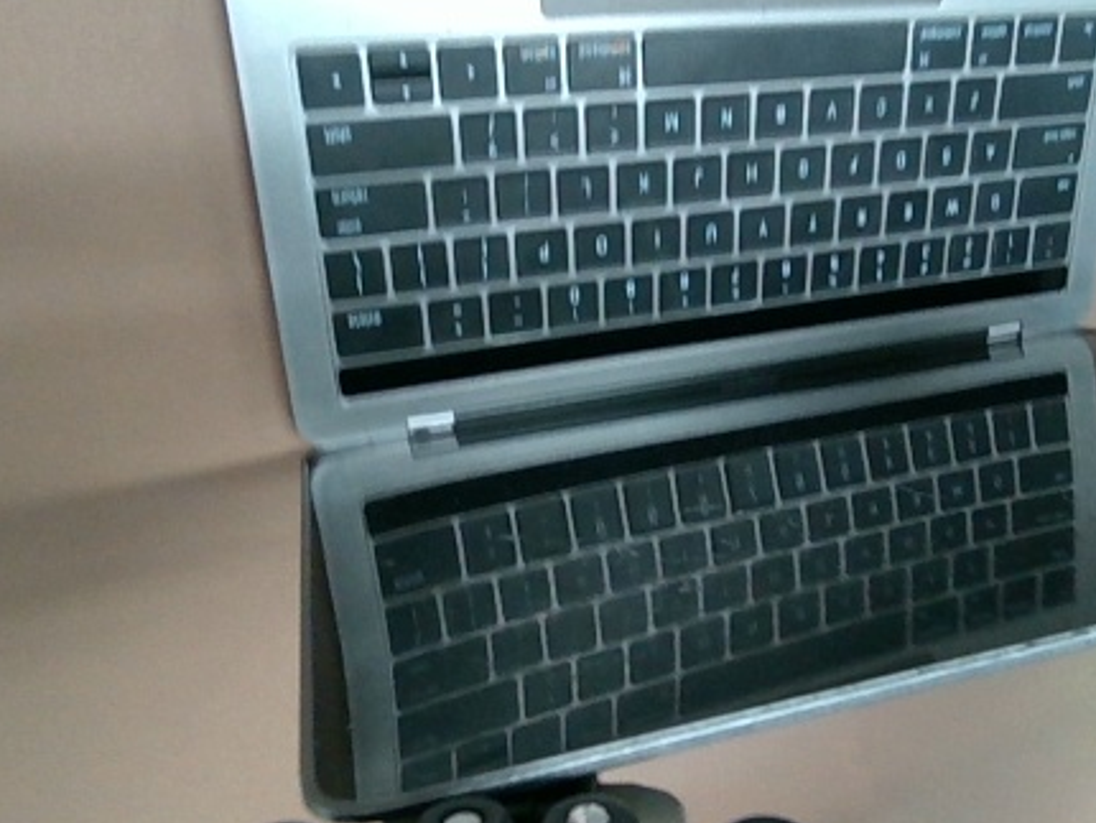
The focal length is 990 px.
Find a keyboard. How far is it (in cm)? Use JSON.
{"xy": [536, 200], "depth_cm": 30.1}
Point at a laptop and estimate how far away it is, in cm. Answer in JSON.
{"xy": [684, 80], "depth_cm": 30.3}
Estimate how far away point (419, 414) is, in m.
0.314
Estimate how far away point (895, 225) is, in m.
0.347
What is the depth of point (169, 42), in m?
0.258
